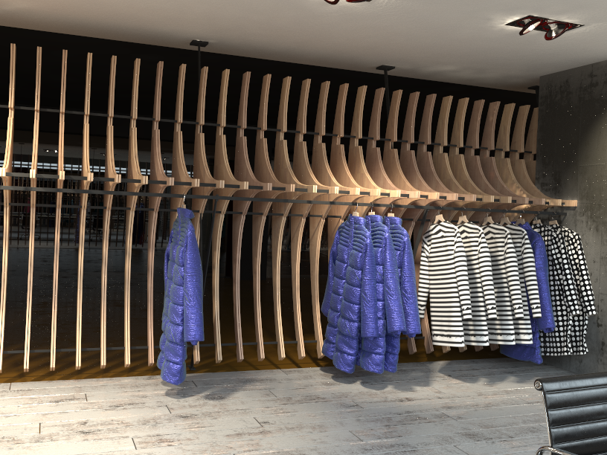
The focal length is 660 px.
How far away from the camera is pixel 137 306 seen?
871 centimetres

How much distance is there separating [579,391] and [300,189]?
10.6 feet

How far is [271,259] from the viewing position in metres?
13.0

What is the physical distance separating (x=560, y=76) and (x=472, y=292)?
2342 mm

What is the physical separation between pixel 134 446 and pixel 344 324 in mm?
2025

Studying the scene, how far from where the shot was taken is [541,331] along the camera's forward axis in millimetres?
5861

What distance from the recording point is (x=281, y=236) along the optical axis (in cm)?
575

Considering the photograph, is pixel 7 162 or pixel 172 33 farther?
pixel 172 33

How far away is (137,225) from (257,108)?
3459 mm

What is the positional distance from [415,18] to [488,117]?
86.0 inches

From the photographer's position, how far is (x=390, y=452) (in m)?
3.81

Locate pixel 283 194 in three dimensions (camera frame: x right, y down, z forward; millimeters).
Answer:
(-177, -286, 5685)

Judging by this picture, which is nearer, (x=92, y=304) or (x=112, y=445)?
(x=112, y=445)

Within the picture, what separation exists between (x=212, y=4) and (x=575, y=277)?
377 cm

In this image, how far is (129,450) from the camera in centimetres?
365

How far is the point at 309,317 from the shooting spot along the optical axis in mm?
8484

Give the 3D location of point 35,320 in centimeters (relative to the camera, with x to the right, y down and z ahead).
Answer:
(-303, 104, 745)

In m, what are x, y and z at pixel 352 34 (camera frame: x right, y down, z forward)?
(0.39, -1.54, 5.23)

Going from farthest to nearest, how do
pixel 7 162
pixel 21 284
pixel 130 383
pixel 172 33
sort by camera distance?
pixel 21 284 → pixel 172 33 → pixel 130 383 → pixel 7 162

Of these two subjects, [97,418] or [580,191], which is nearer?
[97,418]

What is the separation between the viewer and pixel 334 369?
5717mm

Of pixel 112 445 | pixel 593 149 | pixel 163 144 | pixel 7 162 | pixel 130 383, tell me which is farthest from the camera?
pixel 163 144

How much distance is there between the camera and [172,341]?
4.61 meters
